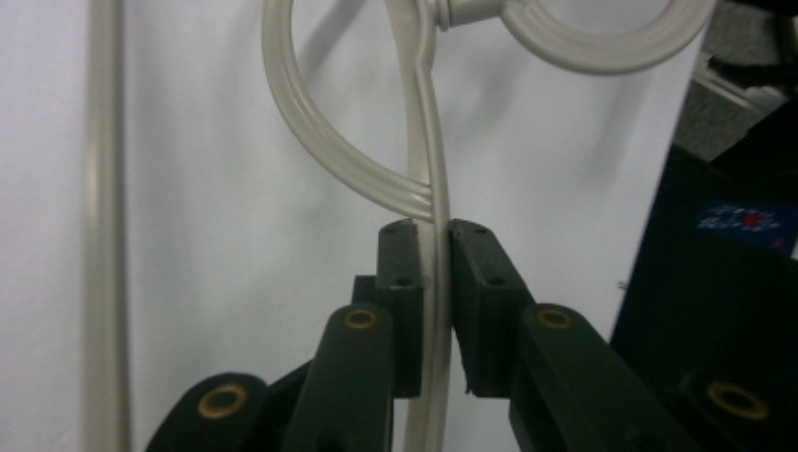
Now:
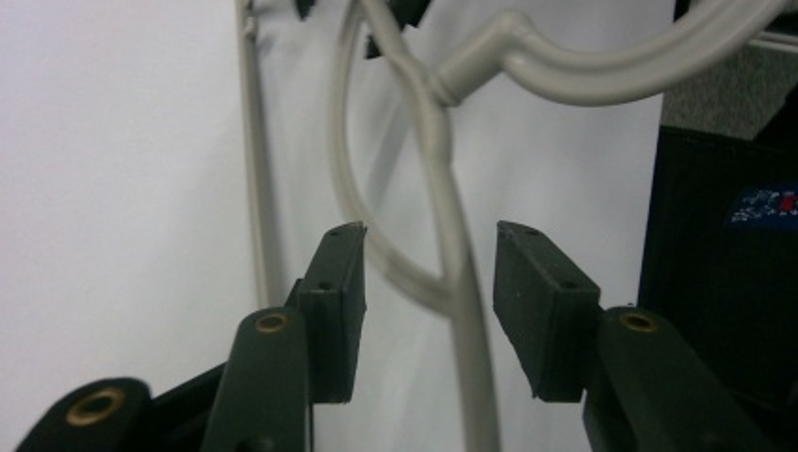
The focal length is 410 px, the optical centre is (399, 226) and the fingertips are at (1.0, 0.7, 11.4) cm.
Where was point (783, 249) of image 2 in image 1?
[741, 260]
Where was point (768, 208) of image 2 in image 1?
[733, 220]
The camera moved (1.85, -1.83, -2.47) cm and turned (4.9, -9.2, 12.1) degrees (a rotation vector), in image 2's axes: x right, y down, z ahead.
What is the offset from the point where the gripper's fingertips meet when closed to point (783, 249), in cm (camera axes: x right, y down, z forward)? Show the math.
In image 1: (741, 260)
Lens distortion: small
Without the rotation = (741, 260) rotated by (-4.9, 9.2, -12.1) degrees = (876, 211)
Shift in x = 876 - 783 = 93 px
Pixels from centre = 876 - 399 = 477 px
Depth = (focal length * move right - pixels from centre * move ahead) / shift = (410 * 1.85 - 477 * (-2.47)) / 93 = (758.5 - (-1178.19)) / 93 = 1936.69 / 93 = 20.8 cm
Right of the camera ~ 19.7 cm
Down from the camera ~ 1.2 cm
Offset = (right, down, depth) - fingertips = (19.7, 1.2, 20.8) - (1.0, 0.7, 11.4) = (18.7, 0.5, 9.4) cm
If I closed now, would that point be between the fingertips? no
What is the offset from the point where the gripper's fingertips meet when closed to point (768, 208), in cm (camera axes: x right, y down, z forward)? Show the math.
In image 1: (733, 220)
Lens distortion: small
Without the rotation = (733, 220) rotated by (-4.9, 9.2, -12.1) degrees = (851, 168)
Shift in x = 851 - 768 = 83 px
Pixels from centre = 851 - 399 = 452 px
Depth = (focal length * move right - pixels from centre * move ahead) / shift = (410 * 1.85 - 452 * (-2.47)) / 83 = (758.5 - (-1116.44)) / 83 = 1874.94 / 83 = 22.6 cm
Right of the camera ~ 20.6 cm
Down from the camera ~ -1.0 cm
Offset = (right, down, depth) - fingertips = (20.6, -1.0, 22.6) - (1.0, 0.7, 11.4) = (19.6, -1.7, 11.2) cm
If I closed now, would that point be between the fingertips? no
